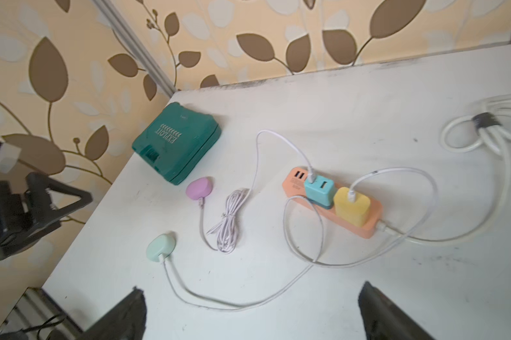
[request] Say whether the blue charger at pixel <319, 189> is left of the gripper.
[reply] no
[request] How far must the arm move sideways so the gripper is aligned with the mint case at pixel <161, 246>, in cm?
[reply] left: 19.4 cm
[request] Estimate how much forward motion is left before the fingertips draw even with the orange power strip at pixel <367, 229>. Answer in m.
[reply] 0.184 m
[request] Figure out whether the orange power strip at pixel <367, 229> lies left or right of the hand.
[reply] right
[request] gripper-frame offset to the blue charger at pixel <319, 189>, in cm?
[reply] right: 10.0 cm, down: 7.0 cm, forward: 22.0 cm
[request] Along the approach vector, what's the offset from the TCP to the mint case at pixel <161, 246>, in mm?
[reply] 293 mm
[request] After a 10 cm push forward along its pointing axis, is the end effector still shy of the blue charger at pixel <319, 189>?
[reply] yes
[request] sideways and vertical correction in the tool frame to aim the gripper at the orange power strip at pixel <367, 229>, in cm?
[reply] right: 16.2 cm, down: 10.9 cm
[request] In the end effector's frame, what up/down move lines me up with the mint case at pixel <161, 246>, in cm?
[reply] down: 24.2 cm
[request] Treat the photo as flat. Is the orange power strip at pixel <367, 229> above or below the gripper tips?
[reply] above
